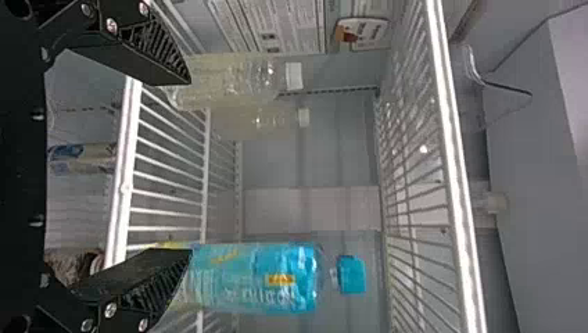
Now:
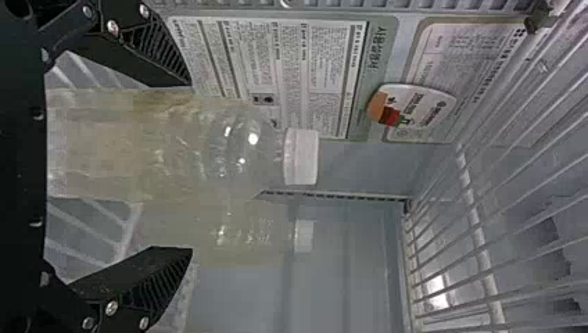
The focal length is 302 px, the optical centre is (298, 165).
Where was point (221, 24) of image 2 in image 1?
out of view
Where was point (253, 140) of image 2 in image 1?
[271, 72]
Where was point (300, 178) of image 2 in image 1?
[294, 86]
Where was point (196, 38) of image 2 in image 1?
[223, 8]
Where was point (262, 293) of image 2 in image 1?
[286, 160]
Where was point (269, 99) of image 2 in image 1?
[272, 36]
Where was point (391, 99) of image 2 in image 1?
[347, 27]
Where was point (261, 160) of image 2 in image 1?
[275, 80]
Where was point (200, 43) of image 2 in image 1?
[226, 11]
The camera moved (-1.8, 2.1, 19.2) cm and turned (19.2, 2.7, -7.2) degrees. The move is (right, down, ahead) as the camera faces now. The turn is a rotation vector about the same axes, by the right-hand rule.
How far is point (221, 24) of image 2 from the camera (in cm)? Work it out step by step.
In image 1: out of view, so can't triangulate
Estimated depth ≈ 20.8 cm
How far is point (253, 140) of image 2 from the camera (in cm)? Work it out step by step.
In image 1: (271, 72)
Lens distortion: small
Corrected for the turn = (271, 72) rotated by (-19.2, -2.7, 7.2) degrees = (263, 172)
Shift in y = 172 - 140 = 32 px
Pixels from centre = 172 - 165 = 7 px
Depth = (focal length × move down - pixels from centre × move ahead) / shift = (302 × 2.1 - 7 × 19.2) / 32 = (634.2 - 134.4) / 32 = 499.8 / 32 = 15.6 cm
